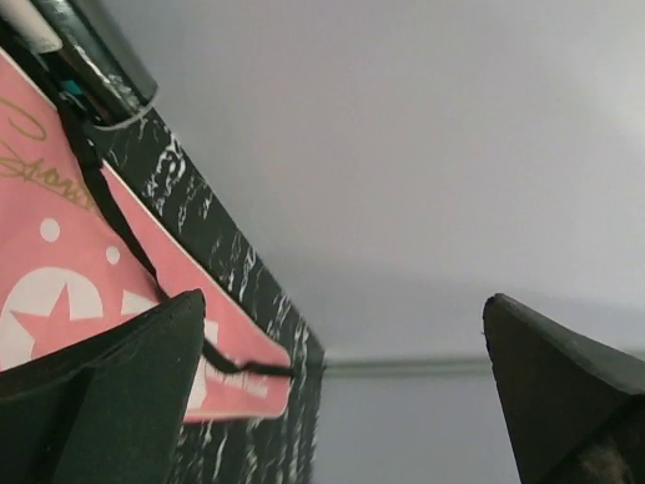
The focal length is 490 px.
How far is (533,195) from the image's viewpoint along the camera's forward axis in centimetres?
58.0

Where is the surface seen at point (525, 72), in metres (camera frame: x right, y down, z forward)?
(0.192, -0.160, 0.446)

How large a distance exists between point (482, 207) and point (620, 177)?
0.16 metres

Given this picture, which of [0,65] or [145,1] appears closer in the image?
[0,65]

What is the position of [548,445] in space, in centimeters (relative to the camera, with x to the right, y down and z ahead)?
(4.7, 4.3, 9.9)

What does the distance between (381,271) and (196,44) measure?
43.1 centimetres

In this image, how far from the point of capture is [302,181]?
2.009ft

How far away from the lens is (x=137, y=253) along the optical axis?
0.46 m

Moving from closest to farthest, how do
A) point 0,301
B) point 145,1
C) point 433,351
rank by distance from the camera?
1. point 0,301
2. point 145,1
3. point 433,351

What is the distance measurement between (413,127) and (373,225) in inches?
7.10

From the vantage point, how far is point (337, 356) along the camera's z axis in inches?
41.51

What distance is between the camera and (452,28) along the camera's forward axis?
421 mm

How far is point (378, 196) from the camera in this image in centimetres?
61.7

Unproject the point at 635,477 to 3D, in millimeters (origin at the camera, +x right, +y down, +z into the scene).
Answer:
(46, 35, 69)

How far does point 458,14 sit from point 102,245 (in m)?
0.36

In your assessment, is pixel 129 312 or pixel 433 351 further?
pixel 433 351

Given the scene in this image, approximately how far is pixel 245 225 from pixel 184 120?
7.58 inches

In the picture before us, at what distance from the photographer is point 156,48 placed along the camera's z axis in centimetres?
48.0

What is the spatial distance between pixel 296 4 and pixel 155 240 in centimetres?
26.1

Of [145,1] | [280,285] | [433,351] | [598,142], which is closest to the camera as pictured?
[145,1]

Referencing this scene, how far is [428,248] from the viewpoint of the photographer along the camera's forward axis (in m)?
0.70

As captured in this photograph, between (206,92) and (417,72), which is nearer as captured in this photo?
(417,72)

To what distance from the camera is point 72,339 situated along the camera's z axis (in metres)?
0.39
